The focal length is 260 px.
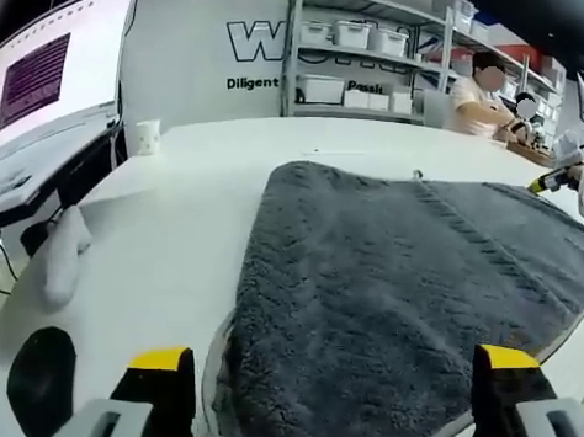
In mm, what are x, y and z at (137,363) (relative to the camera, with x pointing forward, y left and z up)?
(79, 64, -55)

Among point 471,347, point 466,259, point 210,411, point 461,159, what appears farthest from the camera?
point 461,159

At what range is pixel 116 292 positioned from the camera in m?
0.192

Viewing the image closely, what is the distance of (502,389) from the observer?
50 mm

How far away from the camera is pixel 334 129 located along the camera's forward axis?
2.638 ft

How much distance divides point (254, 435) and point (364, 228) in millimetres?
224

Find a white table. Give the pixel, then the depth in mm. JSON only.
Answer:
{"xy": [154, 261], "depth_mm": 230}

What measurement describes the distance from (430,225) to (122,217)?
0.403 m

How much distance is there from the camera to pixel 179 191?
0.375 m

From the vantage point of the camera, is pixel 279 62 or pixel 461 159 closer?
pixel 461 159

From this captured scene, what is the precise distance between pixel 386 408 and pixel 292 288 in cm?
10.5

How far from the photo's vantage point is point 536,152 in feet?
2.892

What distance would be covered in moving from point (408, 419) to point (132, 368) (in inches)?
5.45

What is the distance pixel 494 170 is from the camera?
0.551 metres

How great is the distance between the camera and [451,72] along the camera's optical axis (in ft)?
6.776

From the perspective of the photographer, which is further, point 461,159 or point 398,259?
point 461,159

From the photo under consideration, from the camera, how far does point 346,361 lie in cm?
14.0

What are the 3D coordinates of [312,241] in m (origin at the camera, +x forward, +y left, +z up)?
(0.240, -0.019, -0.022)
